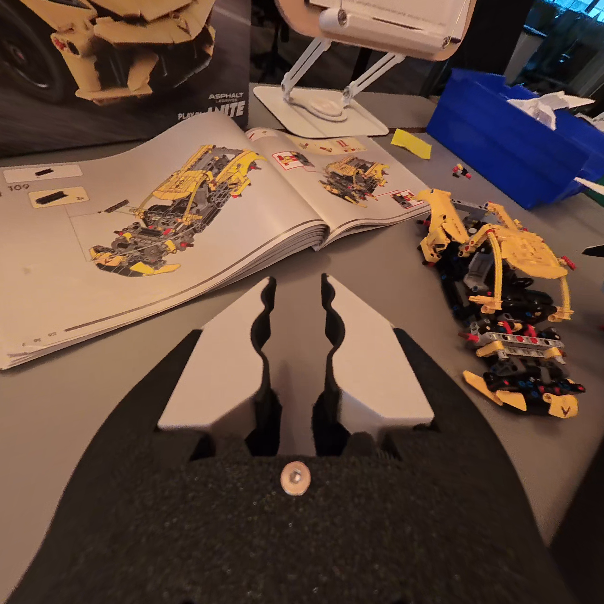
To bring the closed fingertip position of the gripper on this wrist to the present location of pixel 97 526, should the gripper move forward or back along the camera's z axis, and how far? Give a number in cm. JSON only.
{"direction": "back", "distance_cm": 10.6}

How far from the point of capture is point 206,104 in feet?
1.012

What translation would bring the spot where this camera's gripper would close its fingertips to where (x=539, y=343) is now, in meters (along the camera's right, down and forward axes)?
(0.218, 0.052, 0.080)

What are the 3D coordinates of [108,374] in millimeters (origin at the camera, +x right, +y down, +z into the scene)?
(-123, 46, 161)

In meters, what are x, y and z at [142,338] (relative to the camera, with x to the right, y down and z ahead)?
(-0.112, 0.026, 0.178)

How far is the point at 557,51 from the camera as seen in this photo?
416.7 centimetres

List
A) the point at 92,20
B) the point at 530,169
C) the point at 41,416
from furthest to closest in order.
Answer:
1. the point at 530,169
2. the point at 92,20
3. the point at 41,416

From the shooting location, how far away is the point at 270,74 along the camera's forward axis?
6.884 feet

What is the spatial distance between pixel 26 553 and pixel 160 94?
37.2 centimetres

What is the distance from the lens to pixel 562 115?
50.3cm

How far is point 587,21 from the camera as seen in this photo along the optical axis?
3.920 metres

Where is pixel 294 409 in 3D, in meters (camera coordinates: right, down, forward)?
(-0.005, 0.075, 0.177)

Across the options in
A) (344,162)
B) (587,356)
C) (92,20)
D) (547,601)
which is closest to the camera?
(547,601)

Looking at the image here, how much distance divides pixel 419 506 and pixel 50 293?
239mm

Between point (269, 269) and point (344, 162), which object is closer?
point (269, 269)

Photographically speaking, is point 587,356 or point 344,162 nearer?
point 587,356

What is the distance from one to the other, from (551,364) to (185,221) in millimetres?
354

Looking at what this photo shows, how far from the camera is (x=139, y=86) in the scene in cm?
25.7

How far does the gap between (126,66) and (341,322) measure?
0.327 m

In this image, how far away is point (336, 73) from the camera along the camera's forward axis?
2699 mm

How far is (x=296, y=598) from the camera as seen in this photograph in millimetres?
37

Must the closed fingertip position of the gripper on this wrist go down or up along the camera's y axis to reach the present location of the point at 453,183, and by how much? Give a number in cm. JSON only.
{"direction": "up", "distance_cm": 18.9}

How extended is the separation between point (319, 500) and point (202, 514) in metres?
0.021

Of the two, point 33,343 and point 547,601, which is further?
point 33,343

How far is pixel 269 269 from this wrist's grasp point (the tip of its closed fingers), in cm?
9.3

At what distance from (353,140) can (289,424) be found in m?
0.453

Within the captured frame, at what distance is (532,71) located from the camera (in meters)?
4.218
